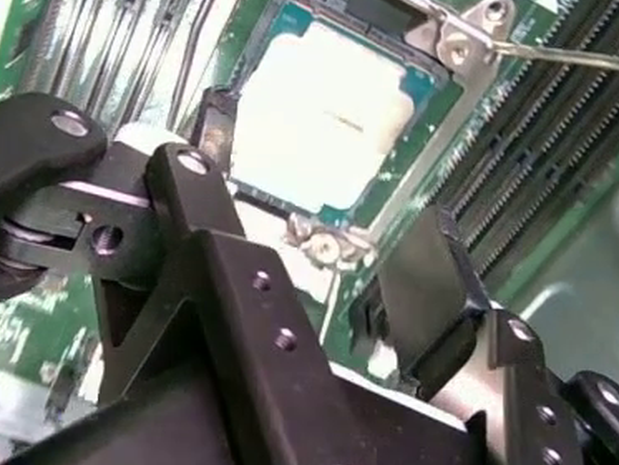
distance from the surface at column 150, row 420 to the surface at column 382, row 459 - 0.03 meters
the surface at column 150, row 420 camera range - 0.07 meters
distance camera to the surface at column 599, row 263 - 0.20 meters
the surface at column 543, row 140 distance from lens - 0.19 meters
shallower of the surface at column 173, row 4 and the surface at column 160, row 342 - The surface at column 160, row 342
